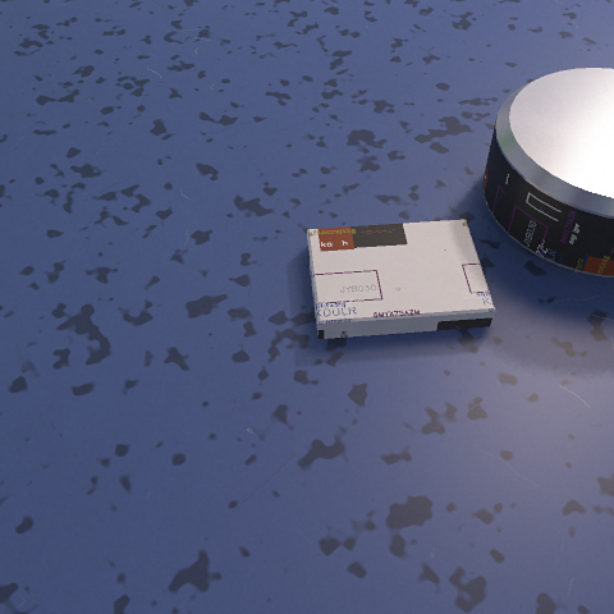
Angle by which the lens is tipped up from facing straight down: 41 degrees
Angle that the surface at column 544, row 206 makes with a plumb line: 0 degrees
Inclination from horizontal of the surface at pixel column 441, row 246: 0 degrees
